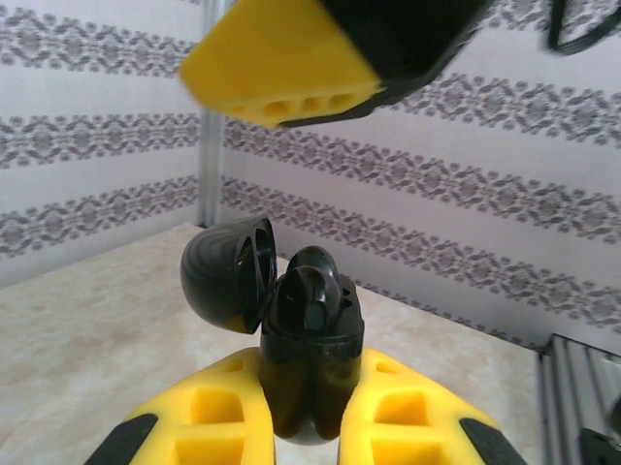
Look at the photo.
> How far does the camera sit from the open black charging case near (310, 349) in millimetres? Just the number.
66
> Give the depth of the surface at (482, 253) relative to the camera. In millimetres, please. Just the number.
643
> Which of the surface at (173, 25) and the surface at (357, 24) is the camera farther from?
surface at (173, 25)
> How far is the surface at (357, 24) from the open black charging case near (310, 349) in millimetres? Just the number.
110
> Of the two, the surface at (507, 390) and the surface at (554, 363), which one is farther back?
surface at (554, 363)
